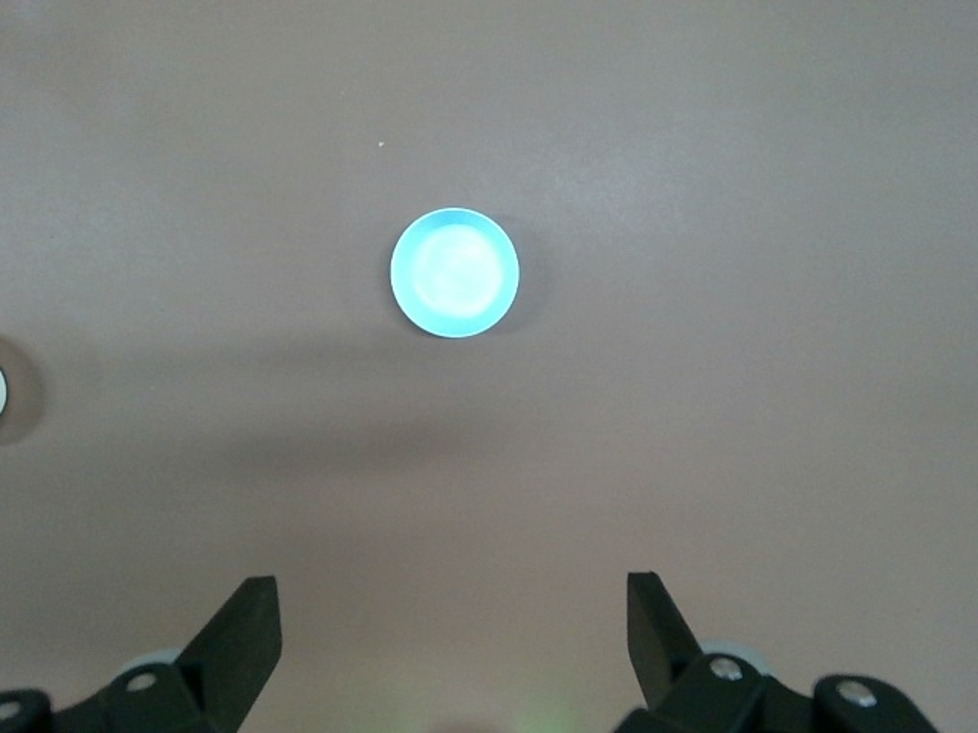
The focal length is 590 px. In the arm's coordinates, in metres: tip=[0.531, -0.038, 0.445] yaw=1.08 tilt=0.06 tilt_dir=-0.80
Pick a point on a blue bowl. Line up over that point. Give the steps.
Blue bowl: pixel (453, 263)
Going straight down, the gripper lands at: (485, 351)
Gap right in the picture: about -0.031 m
Gap up in the picture: about 0.089 m
Picture right, in the arm's axes = (cos(yaw), sin(yaw)) = (cos(1.08), sin(1.08)) = (0.471, 0.882)
Picture up, in the arm's axes = (-sin(yaw), cos(yaw)) = (-0.882, 0.471)
Move = gap right * picture right + gap up * picture up = -0.031 * (0.471, 0.882) + 0.089 * (-0.882, 0.471) = (-0.093, 0.015) m
Goal = tip + move = (0.531, -0.038) + (-0.093, 0.015) = (0.438, -0.023) m
Length of the move = sqrt((-0.093)^2 + 0.015^2) = 0.094 m
Lined up already (within 0.02 m)? 0.094 >= 0.02, so no
